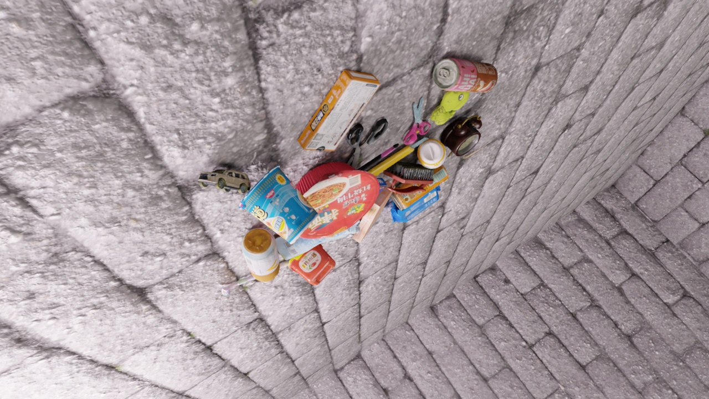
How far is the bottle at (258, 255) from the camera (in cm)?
106.7
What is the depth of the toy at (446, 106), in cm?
104.4
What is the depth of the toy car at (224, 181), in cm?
79.3
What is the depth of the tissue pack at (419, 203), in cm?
133.2
